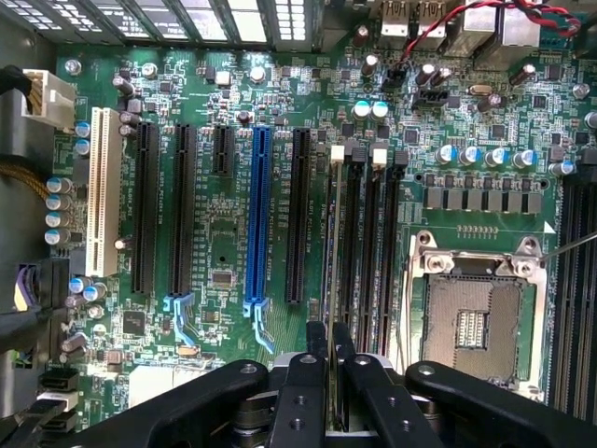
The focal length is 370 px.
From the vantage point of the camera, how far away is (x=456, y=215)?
0.639ft

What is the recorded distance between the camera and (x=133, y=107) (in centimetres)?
19.5

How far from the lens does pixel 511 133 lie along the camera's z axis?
0.635 feet

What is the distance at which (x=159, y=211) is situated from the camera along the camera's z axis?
0.198 meters

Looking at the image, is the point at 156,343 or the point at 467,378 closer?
the point at 467,378

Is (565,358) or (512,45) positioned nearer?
(512,45)

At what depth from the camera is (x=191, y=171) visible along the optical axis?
0.635 feet

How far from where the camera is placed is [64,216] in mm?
195

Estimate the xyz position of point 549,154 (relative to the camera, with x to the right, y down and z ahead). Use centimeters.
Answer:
(13.4, -3.9, 19.2)

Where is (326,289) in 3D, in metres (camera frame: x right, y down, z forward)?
(0.016, 0.033, 0.197)

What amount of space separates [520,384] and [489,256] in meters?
0.071

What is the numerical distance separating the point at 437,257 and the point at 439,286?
0.053 ft

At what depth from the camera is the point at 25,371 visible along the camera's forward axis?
7.63 inches

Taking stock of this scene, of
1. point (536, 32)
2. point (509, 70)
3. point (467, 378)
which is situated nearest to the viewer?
point (467, 378)

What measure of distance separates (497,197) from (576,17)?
0.096m

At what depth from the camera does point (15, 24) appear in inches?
7.05

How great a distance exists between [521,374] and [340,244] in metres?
0.121

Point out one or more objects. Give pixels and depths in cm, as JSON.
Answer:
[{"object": "ram", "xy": [328, 281], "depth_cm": 19.6}, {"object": "bare processor socket", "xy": [476, 318], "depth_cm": 19.5}]
